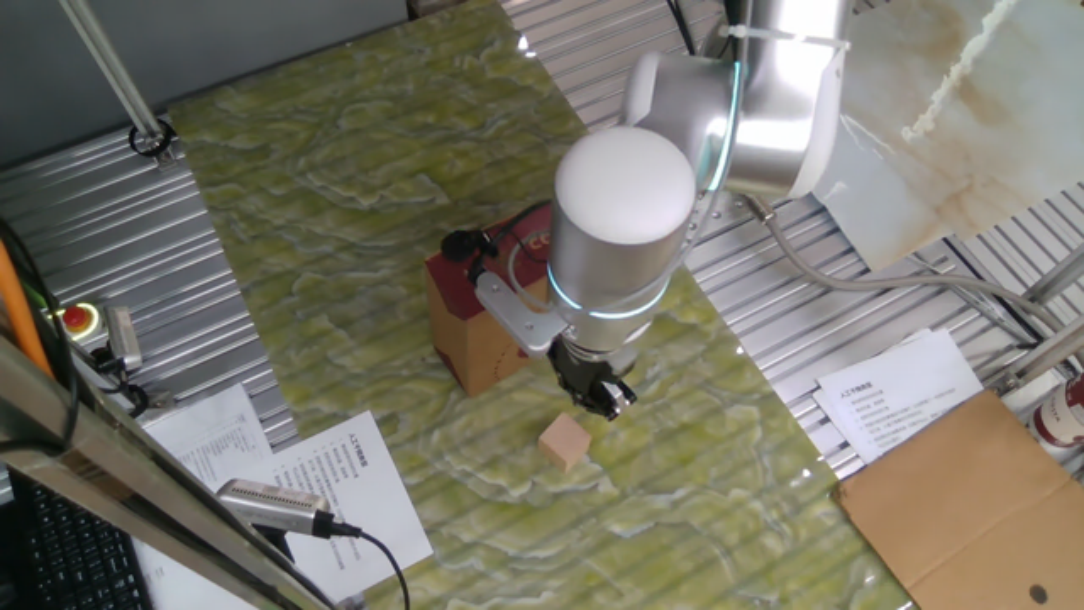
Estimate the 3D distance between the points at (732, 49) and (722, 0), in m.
0.069
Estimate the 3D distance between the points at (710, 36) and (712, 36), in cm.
0.5
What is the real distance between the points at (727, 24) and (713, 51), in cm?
3.7
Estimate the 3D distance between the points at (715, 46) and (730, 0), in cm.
8.6
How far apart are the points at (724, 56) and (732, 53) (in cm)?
1.4
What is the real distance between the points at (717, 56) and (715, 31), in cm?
3.6
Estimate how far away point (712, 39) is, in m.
1.019
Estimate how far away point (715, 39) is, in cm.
101.0
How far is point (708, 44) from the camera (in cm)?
102.5
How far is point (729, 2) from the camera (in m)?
0.933
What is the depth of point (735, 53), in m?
0.986
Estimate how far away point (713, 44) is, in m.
1.013
